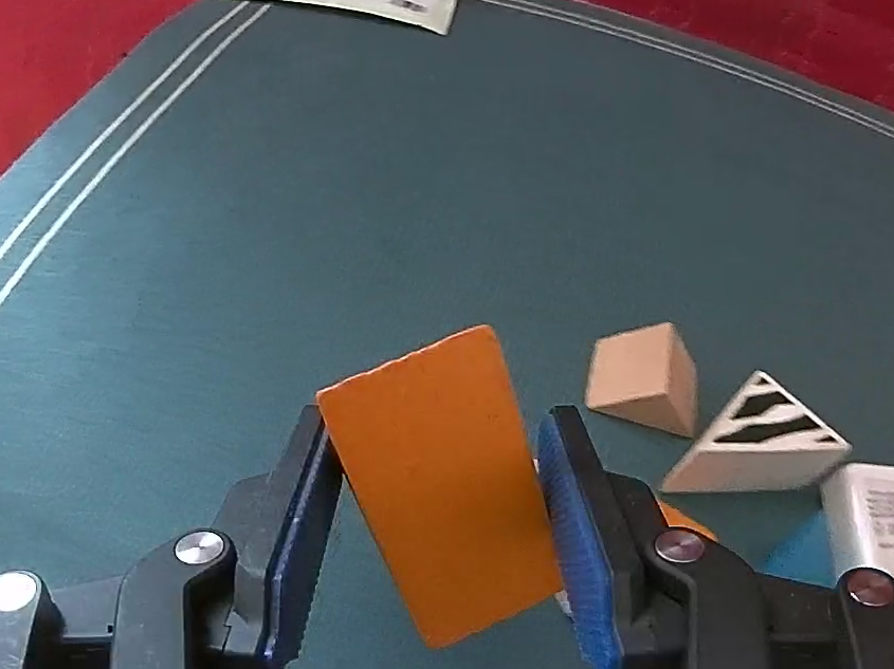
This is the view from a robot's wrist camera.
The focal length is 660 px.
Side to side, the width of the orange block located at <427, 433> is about 2.9 cm.
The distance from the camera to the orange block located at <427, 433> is 9.9 cm.
